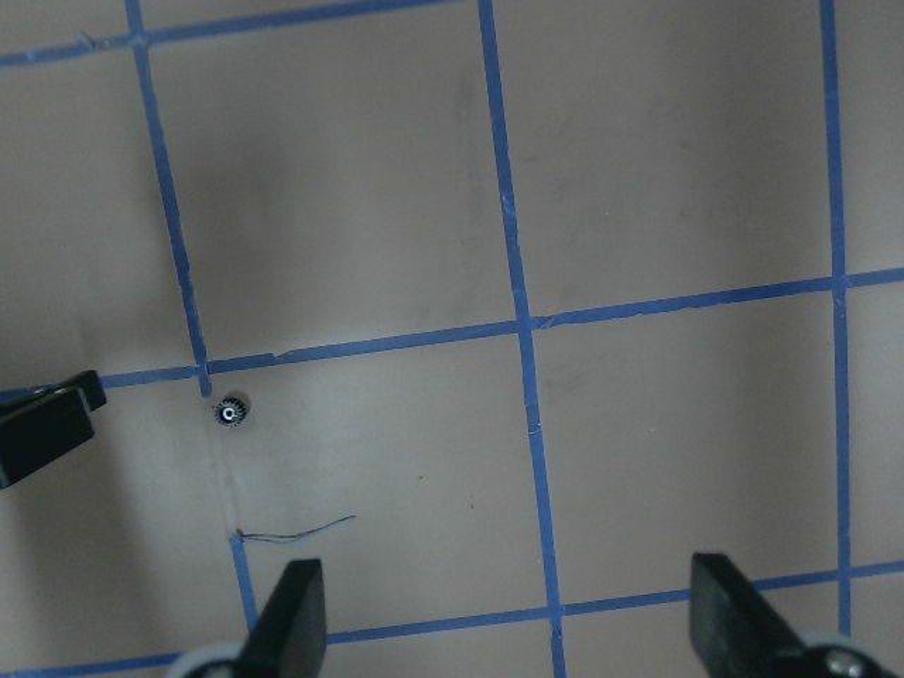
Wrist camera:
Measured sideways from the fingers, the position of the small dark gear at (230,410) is 18.4cm to the left.
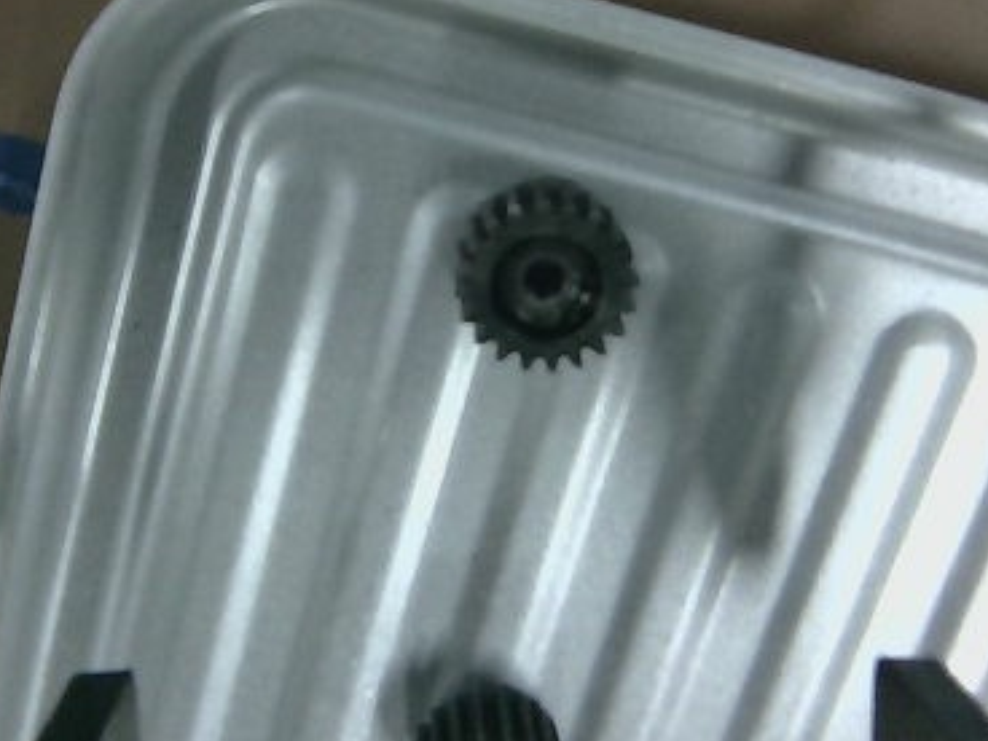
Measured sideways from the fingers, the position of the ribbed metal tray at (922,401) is 5.2cm to the right.
